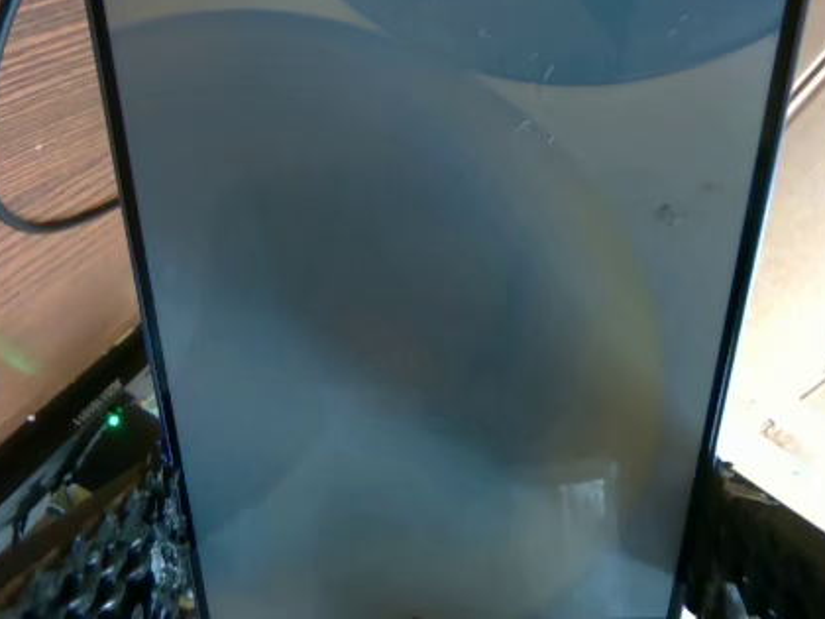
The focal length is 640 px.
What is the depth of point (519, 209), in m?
0.075
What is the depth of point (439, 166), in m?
0.074
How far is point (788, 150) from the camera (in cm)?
77.1
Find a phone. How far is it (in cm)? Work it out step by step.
Location: (446, 101)
Endpoints: (134, 265), (753, 265)
Size in the image = 753 - 134 = 619 px
Physical size: about 7.5 cm
Depth = focal length * physical size / size in the image = 640 * 7.5 / 619 = 7.8 cm
